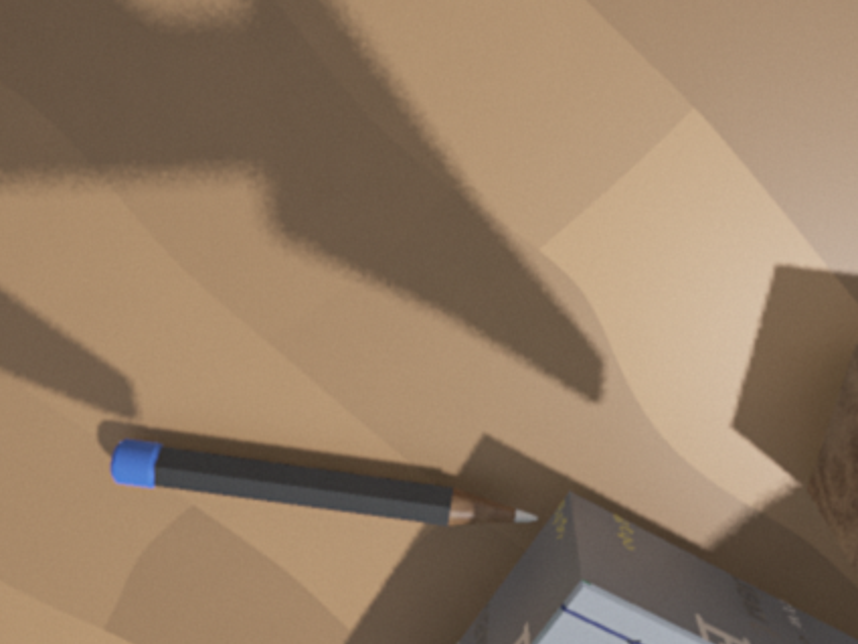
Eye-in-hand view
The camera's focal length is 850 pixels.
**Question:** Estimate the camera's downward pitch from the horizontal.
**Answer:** 69 degrees.

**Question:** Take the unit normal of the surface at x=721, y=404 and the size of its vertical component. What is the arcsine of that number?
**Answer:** 90 degrees.

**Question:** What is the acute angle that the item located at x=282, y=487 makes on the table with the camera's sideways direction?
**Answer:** 8 degrees.

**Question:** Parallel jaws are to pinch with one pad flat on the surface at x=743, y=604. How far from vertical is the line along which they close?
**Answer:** 90 degrees.

